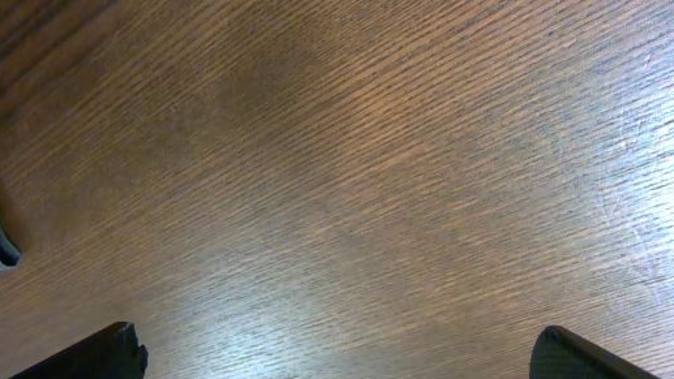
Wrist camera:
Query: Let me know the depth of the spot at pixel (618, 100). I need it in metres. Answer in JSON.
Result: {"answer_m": 0.15}
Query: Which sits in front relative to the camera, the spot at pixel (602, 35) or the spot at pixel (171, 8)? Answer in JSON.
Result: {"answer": "spot at pixel (602, 35)"}
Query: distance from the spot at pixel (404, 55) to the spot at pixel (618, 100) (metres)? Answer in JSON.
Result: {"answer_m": 0.08}
